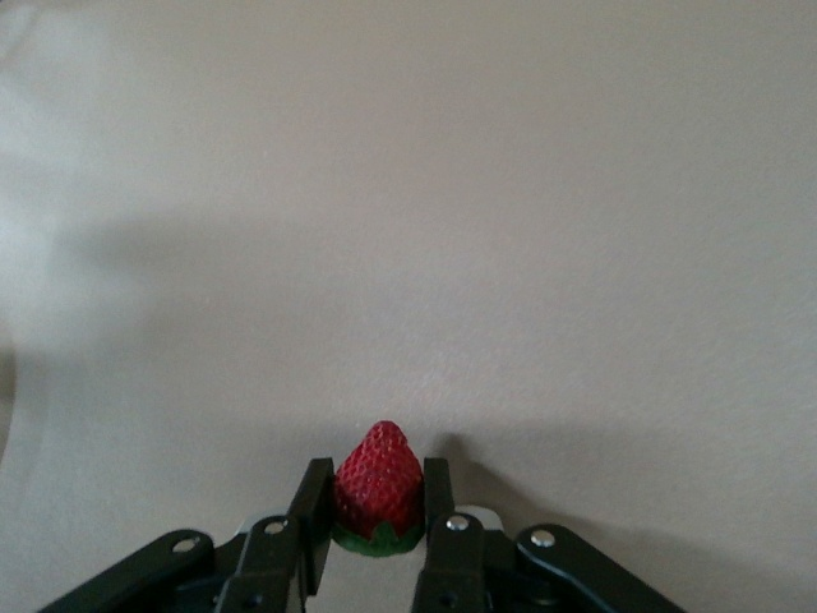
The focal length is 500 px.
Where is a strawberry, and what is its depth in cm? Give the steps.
Position in the image: (378, 482)
Endpoints: (378, 423), (378, 554)
Apparent size = 554 − 423 = 131 px
Actual size ≈ 3.7 cm
Distance from the camera = focal length × actual size ÷ apparent size = 500 × 3.7 ÷ 131 = 14.1 cm
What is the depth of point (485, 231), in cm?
18.5
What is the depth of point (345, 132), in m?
0.23
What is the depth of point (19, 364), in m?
0.32
